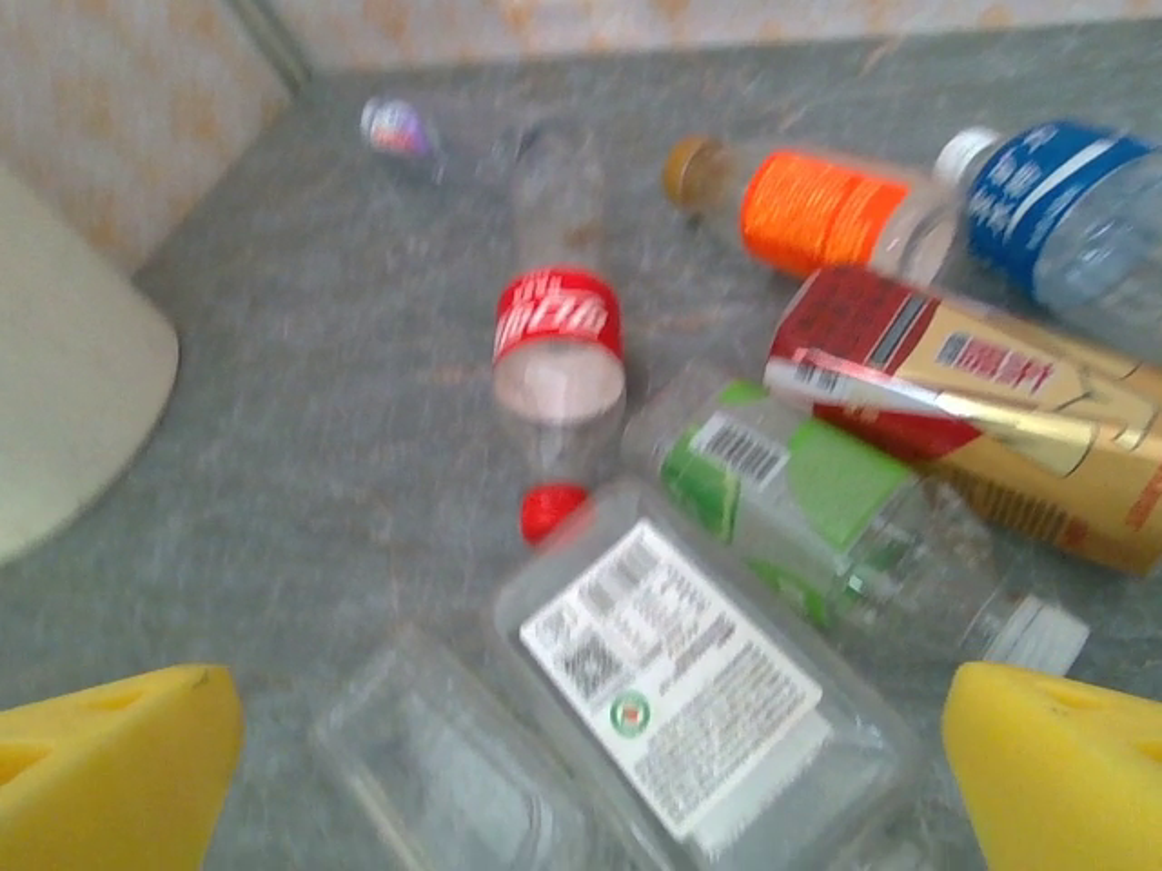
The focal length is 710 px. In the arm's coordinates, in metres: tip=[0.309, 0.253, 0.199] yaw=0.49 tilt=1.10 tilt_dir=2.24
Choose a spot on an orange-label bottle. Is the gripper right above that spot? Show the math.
Orange-label bottle: pixel (817, 213)
Where the gripper would land: (748, 820)
Error right in the picture ≈ 0.061 m
Error up in the picture ≈ 0.228 m
Picture right, in the arm's axes = (cos(yaw), sin(yaw)) = (cos(0.49), sin(0.49)) = (0.882, 0.471)
Picture up, in the arm's axes = (-sin(yaw), cos(yaw)) = (-0.471, 0.882)
Move = error right × picture right + error up × picture up = 0.061 × (0.882, 0.471) + 0.228 × (-0.471, 0.882) = (-0.054, 0.230) m
Goal = tip + move = (0.309, 0.253) + (-0.054, 0.230) = (0.255, 0.483) m
Distance to move = √((-0.054)² + 0.230²) = 0.236 m
Lined up (within 0.02 m)? 0.236 ≥ 0.02, so no
